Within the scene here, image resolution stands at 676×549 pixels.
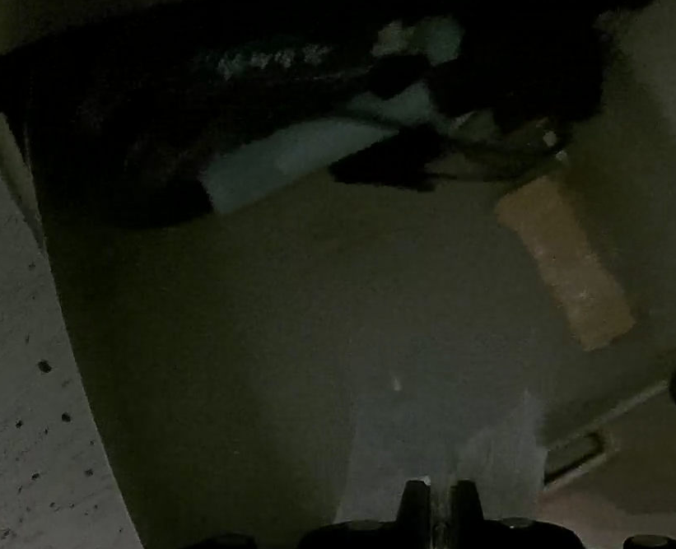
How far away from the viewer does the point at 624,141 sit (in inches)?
16.29

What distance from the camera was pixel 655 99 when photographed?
0.386 meters

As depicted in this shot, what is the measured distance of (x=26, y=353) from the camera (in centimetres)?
63.4

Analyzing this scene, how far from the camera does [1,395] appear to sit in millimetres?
609

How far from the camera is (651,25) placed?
1.209 feet

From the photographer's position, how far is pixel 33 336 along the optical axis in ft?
2.111
